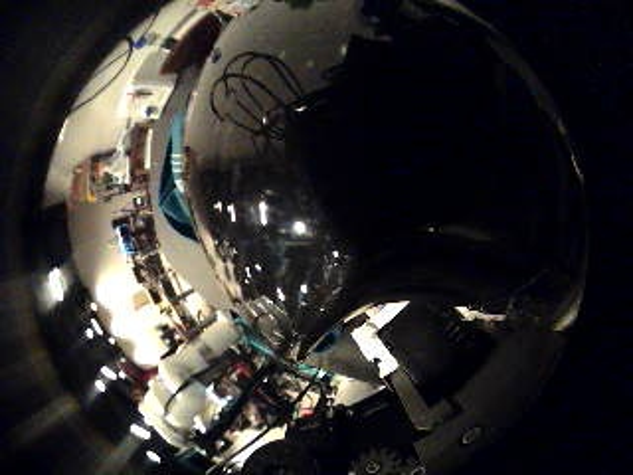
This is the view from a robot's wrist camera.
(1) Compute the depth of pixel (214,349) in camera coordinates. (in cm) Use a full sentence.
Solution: From the viewpoint of this photo, pixel (214,349) is 33.9 centimeters away.
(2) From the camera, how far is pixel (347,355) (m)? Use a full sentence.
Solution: In camera coordinates, pixel (347,355) has a depth of 0.170 meters.
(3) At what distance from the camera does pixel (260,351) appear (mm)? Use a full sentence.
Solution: From the lens, pixel (260,351) is about 444 millimeters away.
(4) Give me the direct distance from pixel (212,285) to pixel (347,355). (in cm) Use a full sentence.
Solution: The direct distance between pixel (212,285) and pixel (347,355) works out to 28.7 centimeters.
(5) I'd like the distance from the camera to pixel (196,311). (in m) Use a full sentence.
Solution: From where the picture was taken, pixel (196,311) is about 2.771 meters away.
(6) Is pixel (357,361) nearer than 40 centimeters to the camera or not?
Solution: Yes.
